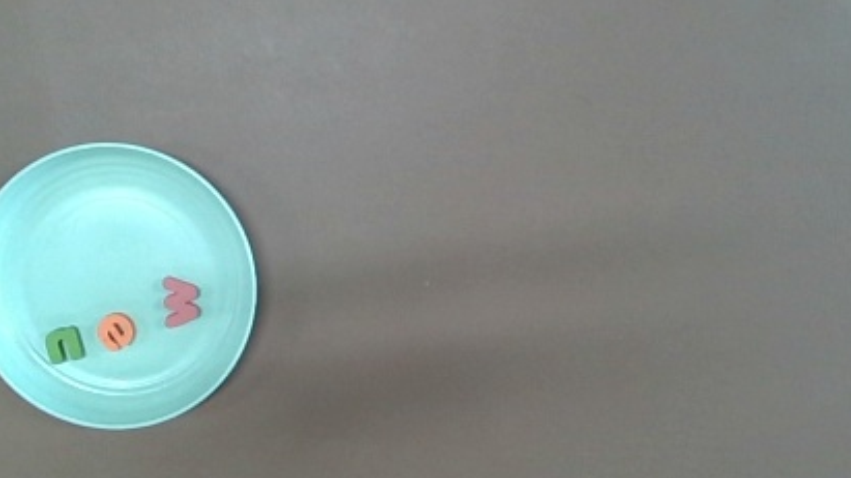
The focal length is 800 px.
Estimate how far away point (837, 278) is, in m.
0.57
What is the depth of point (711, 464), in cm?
58.2
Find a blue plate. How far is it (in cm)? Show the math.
Location: (108, 280)
Edge pixels: (110, 143), (110, 427)
Size in the image = 427 - 143 = 284 px
True size: about 19.8 cm
Depth = focal length * true size / size in the image = 800 * 19.8 / 284 = 55.8 cm
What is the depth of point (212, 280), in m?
0.56
